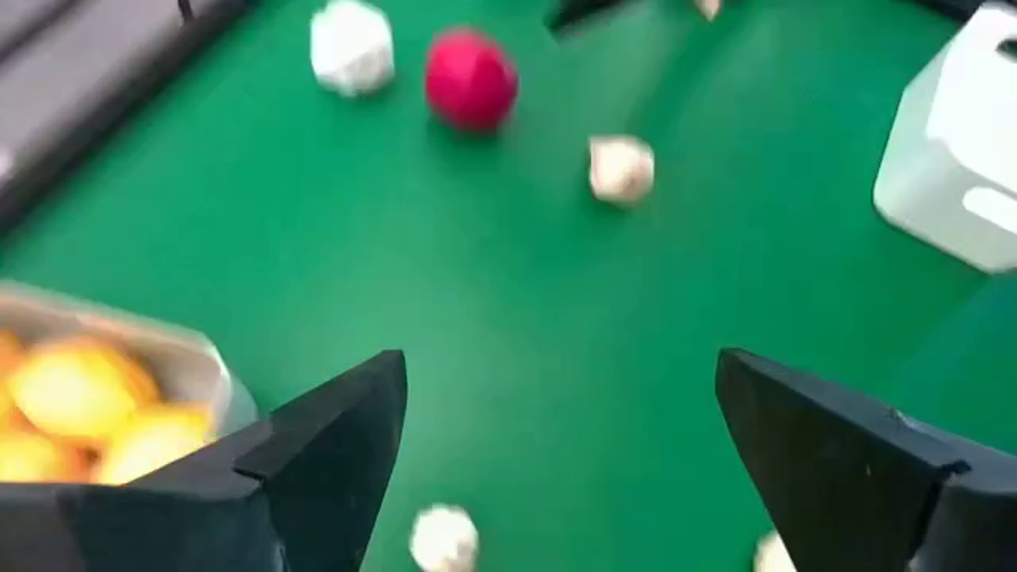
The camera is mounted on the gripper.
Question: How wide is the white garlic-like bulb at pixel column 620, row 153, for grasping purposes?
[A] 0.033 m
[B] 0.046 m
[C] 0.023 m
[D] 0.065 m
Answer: [B]

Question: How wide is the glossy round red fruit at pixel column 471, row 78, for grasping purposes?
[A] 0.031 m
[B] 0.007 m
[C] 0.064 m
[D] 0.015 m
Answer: [C]

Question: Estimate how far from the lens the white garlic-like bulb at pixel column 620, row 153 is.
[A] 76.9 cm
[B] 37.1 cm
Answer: [B]

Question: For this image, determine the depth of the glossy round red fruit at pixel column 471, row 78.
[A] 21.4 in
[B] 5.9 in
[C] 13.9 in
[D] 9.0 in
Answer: [C]

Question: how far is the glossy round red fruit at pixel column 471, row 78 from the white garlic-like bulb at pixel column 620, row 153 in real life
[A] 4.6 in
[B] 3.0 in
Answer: [A]

